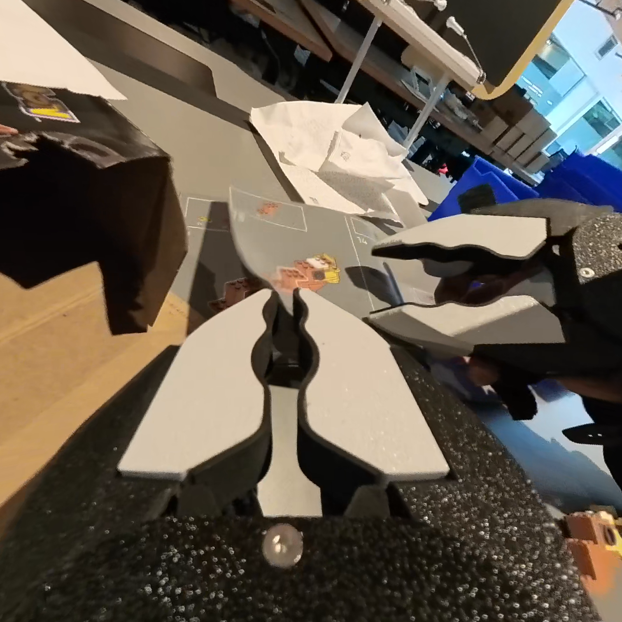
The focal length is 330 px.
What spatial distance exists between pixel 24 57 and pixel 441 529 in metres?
0.185

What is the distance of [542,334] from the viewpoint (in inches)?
6.78

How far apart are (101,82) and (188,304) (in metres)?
0.107

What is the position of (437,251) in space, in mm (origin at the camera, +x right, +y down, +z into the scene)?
(73, -34, 201)

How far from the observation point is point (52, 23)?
0.288m

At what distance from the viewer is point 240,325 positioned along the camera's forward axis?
4.01 inches

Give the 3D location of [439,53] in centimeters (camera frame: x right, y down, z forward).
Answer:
(17.5, -35.5, 48.6)

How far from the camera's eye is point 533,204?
20.0 centimetres

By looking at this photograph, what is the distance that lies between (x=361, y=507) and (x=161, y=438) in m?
0.041

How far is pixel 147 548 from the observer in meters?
0.046

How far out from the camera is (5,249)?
0.149 m

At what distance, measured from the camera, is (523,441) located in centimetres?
30.4

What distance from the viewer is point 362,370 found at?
8.7 cm

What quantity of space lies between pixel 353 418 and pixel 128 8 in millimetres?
556

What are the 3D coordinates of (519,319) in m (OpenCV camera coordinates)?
(0.105, 0.005, 0.176)

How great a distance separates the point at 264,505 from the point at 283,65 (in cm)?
181.4

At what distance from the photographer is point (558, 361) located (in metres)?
0.167

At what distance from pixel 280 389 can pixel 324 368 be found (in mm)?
113
